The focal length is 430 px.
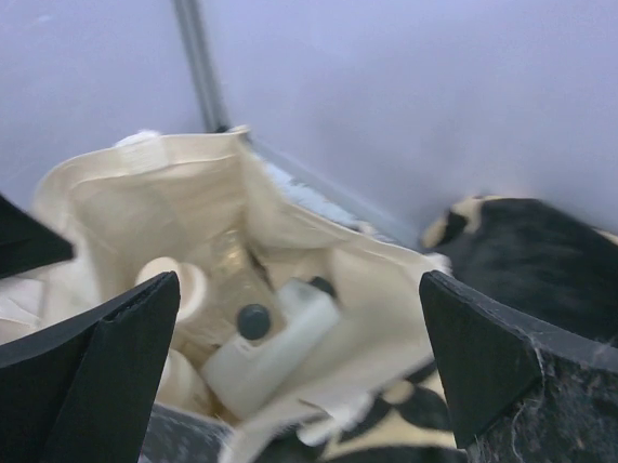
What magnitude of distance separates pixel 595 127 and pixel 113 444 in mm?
423

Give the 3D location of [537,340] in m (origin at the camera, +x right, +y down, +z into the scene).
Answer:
(0.046, 0.022, 0.086)

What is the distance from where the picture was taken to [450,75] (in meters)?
0.42

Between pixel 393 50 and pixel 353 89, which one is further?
pixel 353 89

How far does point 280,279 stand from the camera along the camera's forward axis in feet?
1.64

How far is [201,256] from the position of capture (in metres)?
0.48

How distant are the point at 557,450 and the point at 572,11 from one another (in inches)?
14.32

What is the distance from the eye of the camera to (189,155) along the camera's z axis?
1.174 ft

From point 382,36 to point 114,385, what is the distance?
44.2 centimetres

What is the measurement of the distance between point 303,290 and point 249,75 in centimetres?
35.8

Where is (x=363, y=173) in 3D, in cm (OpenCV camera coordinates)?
(7.9, -8.4, 61.8)

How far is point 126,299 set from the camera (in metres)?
0.12

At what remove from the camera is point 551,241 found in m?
0.36

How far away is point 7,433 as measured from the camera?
6.4 cm

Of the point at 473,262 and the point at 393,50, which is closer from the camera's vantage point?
the point at 473,262

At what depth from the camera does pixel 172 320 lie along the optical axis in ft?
0.47

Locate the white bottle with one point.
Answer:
(272, 362)

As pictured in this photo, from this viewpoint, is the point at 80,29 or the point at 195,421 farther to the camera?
the point at 80,29
